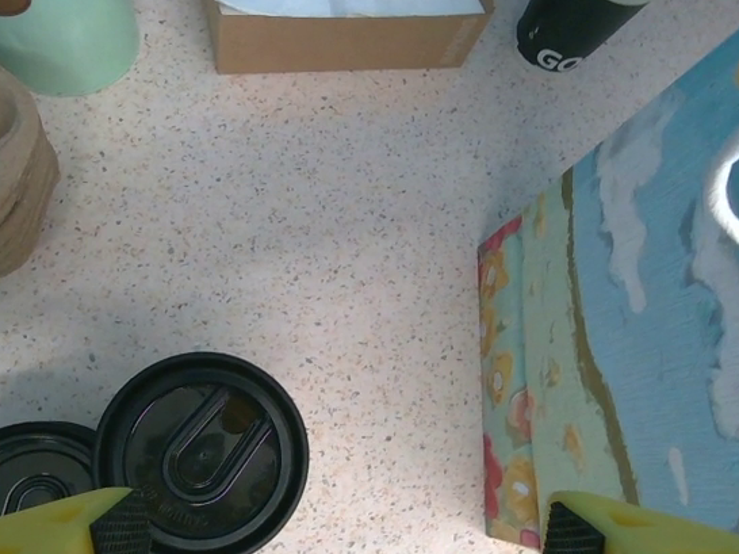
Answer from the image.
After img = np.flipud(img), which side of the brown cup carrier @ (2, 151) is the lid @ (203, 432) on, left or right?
right
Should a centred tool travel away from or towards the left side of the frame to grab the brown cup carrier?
towards
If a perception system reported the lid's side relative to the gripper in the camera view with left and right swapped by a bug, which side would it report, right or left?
right
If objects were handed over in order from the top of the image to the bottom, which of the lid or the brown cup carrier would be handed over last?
the lid
